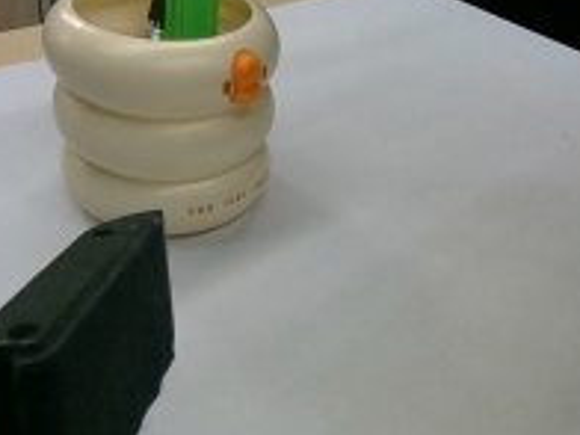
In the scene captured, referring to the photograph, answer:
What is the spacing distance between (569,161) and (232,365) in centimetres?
27.2

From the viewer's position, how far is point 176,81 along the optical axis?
26.1cm

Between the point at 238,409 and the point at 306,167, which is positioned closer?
the point at 238,409

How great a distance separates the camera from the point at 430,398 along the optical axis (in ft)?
0.833

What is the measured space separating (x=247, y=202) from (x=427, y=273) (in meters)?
0.096

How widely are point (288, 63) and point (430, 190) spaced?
0.175m

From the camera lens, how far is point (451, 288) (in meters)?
0.305

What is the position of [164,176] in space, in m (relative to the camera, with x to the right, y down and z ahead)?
(-0.054, -0.018, 0.290)

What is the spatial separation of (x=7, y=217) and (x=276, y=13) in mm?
322

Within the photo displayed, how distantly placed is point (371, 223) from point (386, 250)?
0.86 inches

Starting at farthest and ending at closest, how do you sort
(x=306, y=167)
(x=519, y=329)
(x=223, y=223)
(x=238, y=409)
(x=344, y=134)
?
(x=344, y=134), (x=306, y=167), (x=223, y=223), (x=519, y=329), (x=238, y=409)

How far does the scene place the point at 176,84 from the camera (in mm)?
262

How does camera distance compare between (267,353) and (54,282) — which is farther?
(267,353)

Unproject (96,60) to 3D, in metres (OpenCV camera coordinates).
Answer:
(-0.076, -0.063, 0.263)

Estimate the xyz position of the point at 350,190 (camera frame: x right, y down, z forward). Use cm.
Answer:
(3.5, -1.5, 36.1)

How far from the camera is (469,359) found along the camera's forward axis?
27.2 centimetres

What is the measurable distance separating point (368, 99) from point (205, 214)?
0.192 metres

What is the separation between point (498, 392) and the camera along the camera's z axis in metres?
0.259

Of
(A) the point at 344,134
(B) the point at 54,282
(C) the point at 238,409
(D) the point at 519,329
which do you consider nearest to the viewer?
(B) the point at 54,282

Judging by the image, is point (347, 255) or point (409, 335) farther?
point (347, 255)

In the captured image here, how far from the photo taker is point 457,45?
1.780 feet

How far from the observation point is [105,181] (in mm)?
300

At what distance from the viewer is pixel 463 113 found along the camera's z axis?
1.467ft
